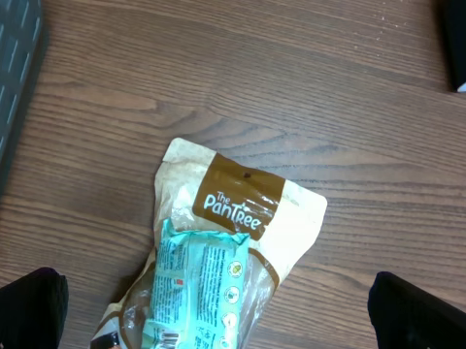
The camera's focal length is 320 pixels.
The arm's lateral step to align the jaws with the brown snack bag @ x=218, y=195 is 0.5 centimeters to the right.
To be in line with the teal packet @ x=193, y=319, the fingertips should slide 1.5 centimeters to the left.
In the wrist camera image, the vertical offset of the teal packet @ x=193, y=319 from the gripper's pointing line is 13.7 centimeters down.
